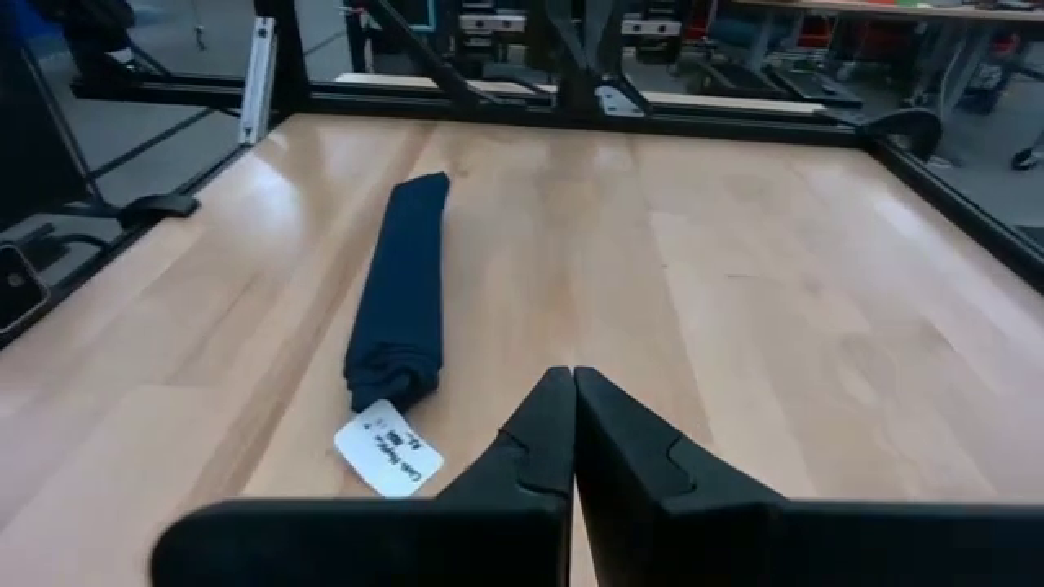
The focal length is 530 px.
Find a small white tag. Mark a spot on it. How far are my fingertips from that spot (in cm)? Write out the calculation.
Where the fingertips would meet: pixel (575, 385), depth ≈ 10.9 cm
Small white tag: pixel (389, 455), depth ≈ 26.0 cm
Forward = object depth - fingertip depth = 26.0 - 10.9 = 15.1 cm
Right of the fingertips ≈ -7.8 cm
Down from the fingertips ≈ 6.1 cm
Straight-line distance = √(forward² + right² + down²) = √(15.1² + (-7.8)² + 6.1²) = 18.1 cm
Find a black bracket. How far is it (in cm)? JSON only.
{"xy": [911, 123], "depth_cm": 64.7}
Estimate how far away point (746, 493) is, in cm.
5.9
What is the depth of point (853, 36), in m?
3.243
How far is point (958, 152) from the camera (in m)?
2.948
